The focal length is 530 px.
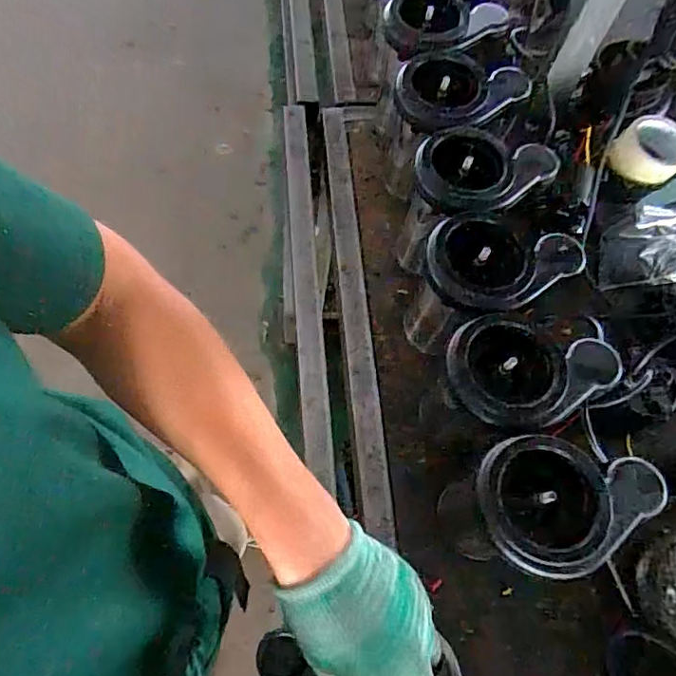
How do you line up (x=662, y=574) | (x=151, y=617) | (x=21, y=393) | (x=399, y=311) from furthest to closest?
(x=399, y=311) > (x=662, y=574) > (x=151, y=617) > (x=21, y=393)

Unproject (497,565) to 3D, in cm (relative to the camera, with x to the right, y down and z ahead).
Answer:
(17.9, 25.8, 61.0)

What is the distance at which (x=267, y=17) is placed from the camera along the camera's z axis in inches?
73.83

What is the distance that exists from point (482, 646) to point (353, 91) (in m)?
0.842

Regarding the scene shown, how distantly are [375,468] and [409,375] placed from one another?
127 mm

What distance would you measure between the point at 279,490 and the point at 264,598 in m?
1.015

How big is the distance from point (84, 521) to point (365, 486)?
0.425 m

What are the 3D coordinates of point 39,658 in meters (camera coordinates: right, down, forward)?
(-0.141, 0.151, 0.234)

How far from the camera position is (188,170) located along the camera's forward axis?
6.126 ft

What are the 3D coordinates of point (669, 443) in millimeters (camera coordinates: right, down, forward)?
(424, 137, 718)

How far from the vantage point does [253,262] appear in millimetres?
1765

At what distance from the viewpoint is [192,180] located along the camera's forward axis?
1.856m

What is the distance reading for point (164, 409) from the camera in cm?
34.7

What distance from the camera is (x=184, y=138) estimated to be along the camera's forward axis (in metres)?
1.958

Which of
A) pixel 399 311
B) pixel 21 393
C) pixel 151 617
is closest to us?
pixel 21 393

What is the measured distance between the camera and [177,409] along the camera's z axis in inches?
13.59

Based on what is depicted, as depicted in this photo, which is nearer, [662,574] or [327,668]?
[327,668]

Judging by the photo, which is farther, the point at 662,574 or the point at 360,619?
the point at 662,574

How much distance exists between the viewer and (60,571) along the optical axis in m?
0.257

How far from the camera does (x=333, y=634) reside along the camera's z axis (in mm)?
329

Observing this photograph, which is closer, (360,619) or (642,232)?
(360,619)

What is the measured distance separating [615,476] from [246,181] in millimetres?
1569

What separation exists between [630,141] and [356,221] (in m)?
0.407
